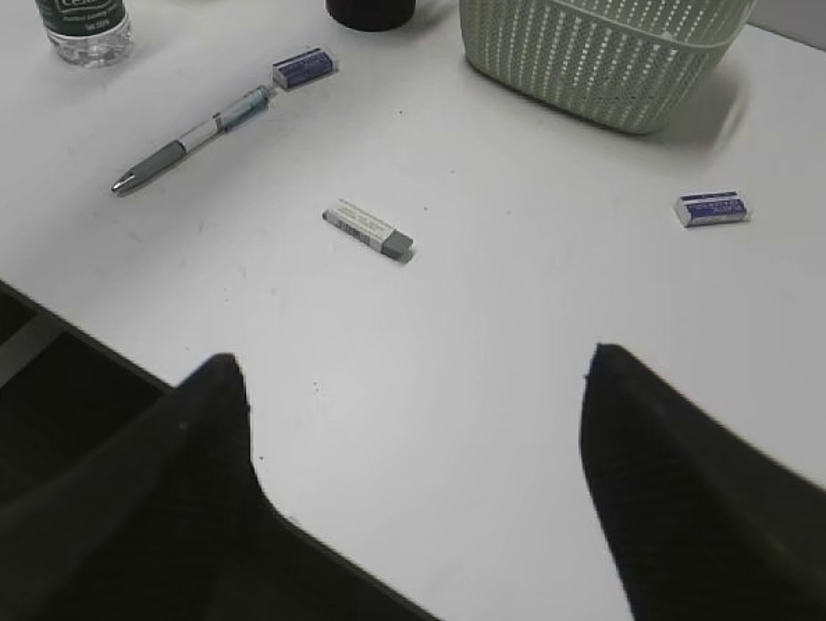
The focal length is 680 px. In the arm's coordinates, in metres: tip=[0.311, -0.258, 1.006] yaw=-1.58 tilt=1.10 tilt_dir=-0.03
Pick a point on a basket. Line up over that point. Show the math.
Basket: at (608, 36)
Going straight down, the gripper lands: below the picture
Gap right in the picture: about 0.138 m
Gap up in the picture: about 0.343 m
Picture right, in the arm's axes = (cos(yaw), sin(yaw)) = (cos(-1.58), sin(-1.58)) = (-0.009, -1.000)
Picture up, in the arm's axes = (-sin(yaw), cos(yaw)) = (1.000, -0.009)
Move = gap right * picture right + gap up * picture up = 0.138 * (-0.009, -1.000) + 0.343 * (1.000, -0.009) = (0.342, -0.141) m
Goal = tip + move = (0.311, -0.258) + (0.342, -0.141) = (0.653, -0.399) m
Length of the move = sqrt(0.342^2 + (-0.141)^2) = 0.370 m
Lined up before the move (within 0.02 m)? 0.370 >= 0.02, so no
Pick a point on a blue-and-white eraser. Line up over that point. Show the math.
Blue-and-white eraser: at (725, 206)
Going straight down, the gripper lands: below the picture
Gap right in the picture: about 0.222 m
Gap up in the picture: about 0.259 m
Picture right, in the arm's axes = (cos(yaw), sin(yaw)) = (cos(-1.58), sin(-1.58)) = (-0.009, -1.000)
Picture up, in the arm's axes = (-sin(yaw), cos(yaw)) = (1.000, -0.009)
Move = gap right * picture right + gap up * picture up = 0.222 * (-0.009, -1.000) + 0.259 * (1.000, -0.009) = (0.257, -0.224) m
Goal = tip + move = (0.311, -0.258) + (0.257, -0.224) = (0.568, -0.482) m
Length of the move = sqrt(0.257^2 + (-0.224)^2) = 0.341 m
Lined up before the move (within 0.02 m)? 0.341 >= 0.02, so no
